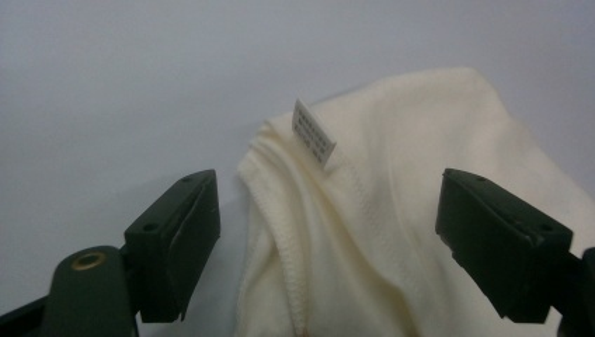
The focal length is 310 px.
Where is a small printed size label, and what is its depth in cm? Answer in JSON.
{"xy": [306, 127], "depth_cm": 9.7}
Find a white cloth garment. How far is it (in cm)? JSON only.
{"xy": [354, 274], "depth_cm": 8.4}
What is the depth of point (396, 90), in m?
0.113
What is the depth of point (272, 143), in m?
0.102
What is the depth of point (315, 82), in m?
0.150
